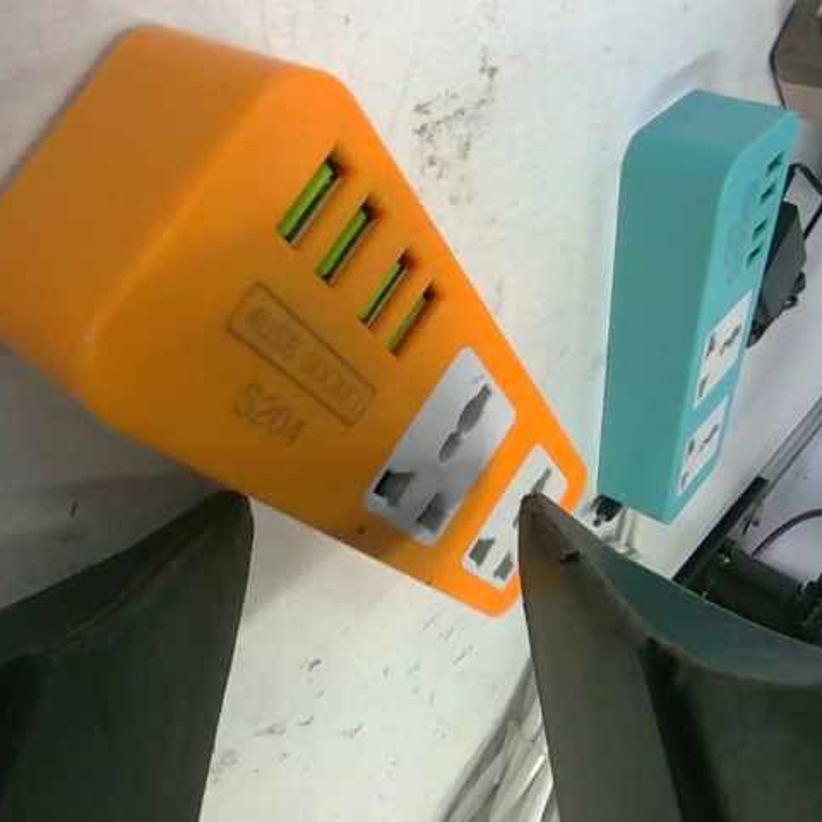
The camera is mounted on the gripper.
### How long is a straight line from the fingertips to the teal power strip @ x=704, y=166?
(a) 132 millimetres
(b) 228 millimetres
a

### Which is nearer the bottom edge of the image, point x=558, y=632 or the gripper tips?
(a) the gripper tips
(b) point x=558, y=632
b

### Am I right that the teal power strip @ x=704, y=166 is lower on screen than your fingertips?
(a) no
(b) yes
a

